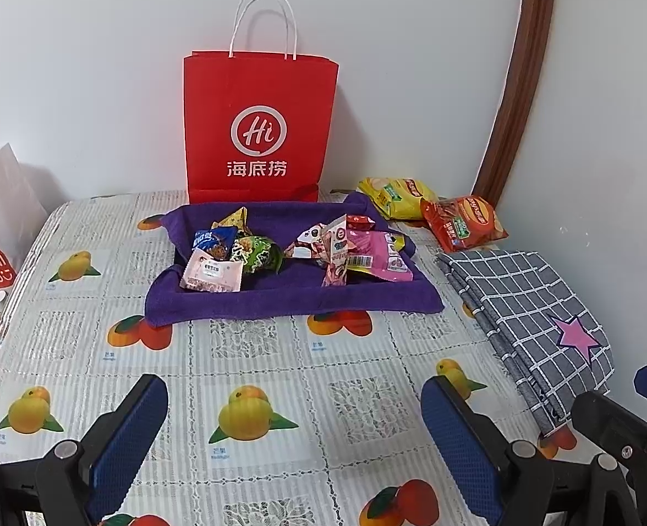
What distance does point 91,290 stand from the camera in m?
0.379

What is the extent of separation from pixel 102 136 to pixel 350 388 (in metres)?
0.595

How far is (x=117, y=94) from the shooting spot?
18.25 inches

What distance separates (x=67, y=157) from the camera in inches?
19.39

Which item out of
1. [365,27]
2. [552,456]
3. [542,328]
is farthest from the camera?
[365,27]

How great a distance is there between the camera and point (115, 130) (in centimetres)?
50.2

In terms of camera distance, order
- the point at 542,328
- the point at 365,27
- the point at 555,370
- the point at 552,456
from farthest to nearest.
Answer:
the point at 365,27, the point at 542,328, the point at 555,370, the point at 552,456

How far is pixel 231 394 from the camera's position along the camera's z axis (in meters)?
0.316

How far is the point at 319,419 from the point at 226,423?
9.2 centimetres

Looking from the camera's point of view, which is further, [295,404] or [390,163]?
[390,163]

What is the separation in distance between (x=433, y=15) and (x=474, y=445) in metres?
0.724

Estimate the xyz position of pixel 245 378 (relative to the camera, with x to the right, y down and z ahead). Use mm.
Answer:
(-81, 122, 335)

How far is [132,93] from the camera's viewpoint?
18.62 inches

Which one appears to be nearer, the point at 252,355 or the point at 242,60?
the point at 252,355

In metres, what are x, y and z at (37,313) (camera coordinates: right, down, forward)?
(-0.377, 0.061, 0.325)

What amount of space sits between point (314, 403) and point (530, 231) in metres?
0.672

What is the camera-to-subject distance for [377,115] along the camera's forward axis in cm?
63.9

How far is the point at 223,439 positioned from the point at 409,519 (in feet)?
0.636

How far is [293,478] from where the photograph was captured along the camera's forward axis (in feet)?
0.849

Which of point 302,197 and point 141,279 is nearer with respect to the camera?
point 141,279

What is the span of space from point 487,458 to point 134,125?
659mm

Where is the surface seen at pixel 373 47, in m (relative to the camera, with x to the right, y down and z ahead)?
(0.103, -0.410, 0.543)

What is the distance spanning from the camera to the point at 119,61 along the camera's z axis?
1.398 ft
